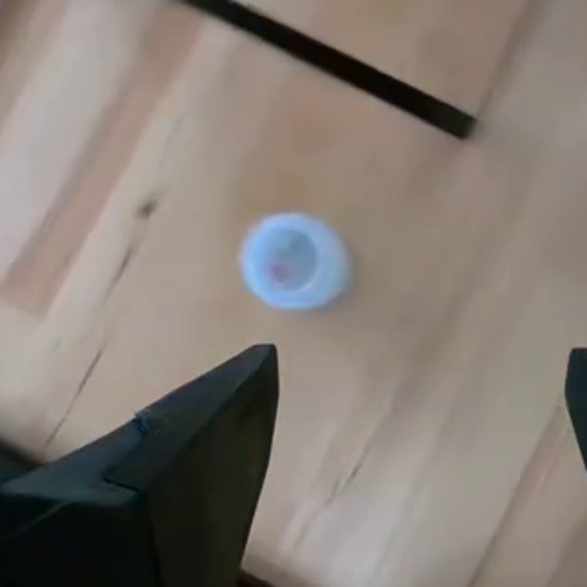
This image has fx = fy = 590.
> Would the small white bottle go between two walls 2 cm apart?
No.
